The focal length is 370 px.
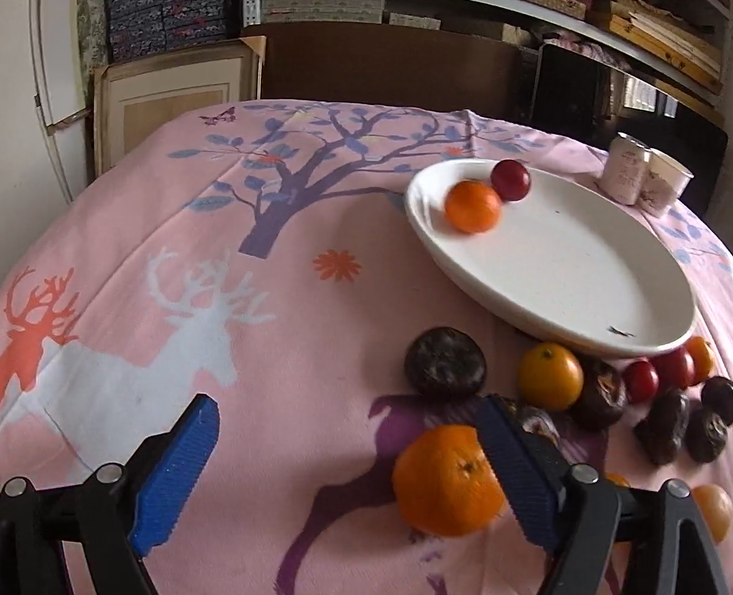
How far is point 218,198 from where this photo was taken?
12.05 inches

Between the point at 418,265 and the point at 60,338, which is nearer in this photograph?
the point at 60,338

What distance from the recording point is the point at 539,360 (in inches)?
6.52

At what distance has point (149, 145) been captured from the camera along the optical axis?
397 millimetres

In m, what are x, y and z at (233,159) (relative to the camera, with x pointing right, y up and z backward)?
(-0.147, 0.156, -0.372)

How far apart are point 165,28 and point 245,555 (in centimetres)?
149.3

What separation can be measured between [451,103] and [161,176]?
39.06 inches

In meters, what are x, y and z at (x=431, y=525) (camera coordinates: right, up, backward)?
(0.025, -0.085, -0.116)

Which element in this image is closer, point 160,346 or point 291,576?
point 291,576

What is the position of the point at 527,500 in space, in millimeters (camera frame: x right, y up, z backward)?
(40, -49, -73)

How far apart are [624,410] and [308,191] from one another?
11.82 inches

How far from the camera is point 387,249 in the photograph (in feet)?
0.87

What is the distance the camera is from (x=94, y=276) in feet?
0.70

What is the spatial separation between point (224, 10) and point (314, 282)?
49.24 inches

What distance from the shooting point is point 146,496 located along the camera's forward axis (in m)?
0.06

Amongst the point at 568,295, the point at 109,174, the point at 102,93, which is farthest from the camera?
the point at 102,93

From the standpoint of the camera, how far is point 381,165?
38.0 centimetres

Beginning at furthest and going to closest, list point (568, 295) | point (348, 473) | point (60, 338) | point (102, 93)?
point (102, 93)
point (568, 295)
point (60, 338)
point (348, 473)

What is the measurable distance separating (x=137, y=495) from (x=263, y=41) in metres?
1.20

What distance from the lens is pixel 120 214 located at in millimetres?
270

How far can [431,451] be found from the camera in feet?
0.41

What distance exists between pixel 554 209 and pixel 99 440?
41.9 cm
